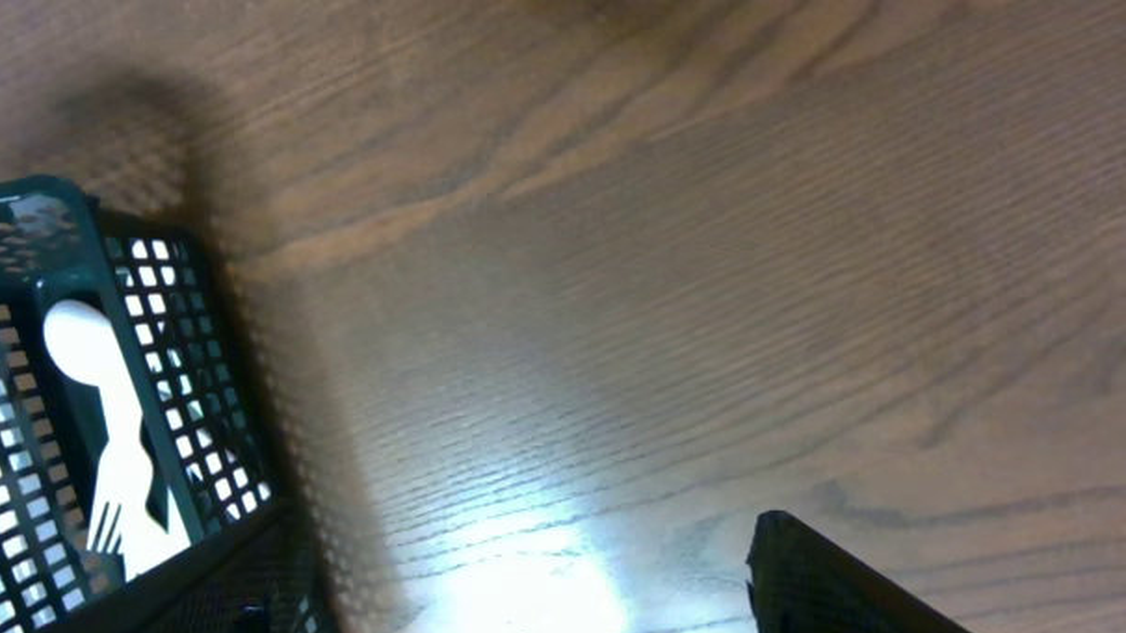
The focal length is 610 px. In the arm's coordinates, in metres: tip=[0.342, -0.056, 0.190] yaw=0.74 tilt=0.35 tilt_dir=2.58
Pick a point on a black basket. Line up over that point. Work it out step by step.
Black basket: at (34, 249)
Spot straight below the gripper: (569, 367)
Offset right in the image ≈ -0.247 m
Offset up in the image ≈ 0.055 m
Image right, in the arm's axes = (cos(yaw), sin(yaw)) = (cos(0.74), sin(0.74)) = (0.738, 0.674)
Image up, in the arm's axes = (-sin(yaw), cos(yaw)) = (-0.674, 0.738)
Move = offset right × image right + offset up × image up = -0.247 × (0.738, 0.674) + 0.055 × (-0.674, 0.738) = (-0.219, -0.126) m
New position = tip + move = (0.342, -0.056) + (-0.219, -0.126) = (0.123, -0.182) m
Length of the move = √((-0.219)² + (-0.126)²) = 0.253 m
Already lined up (within 0.02 m)? 0.253 ≥ 0.02, so no
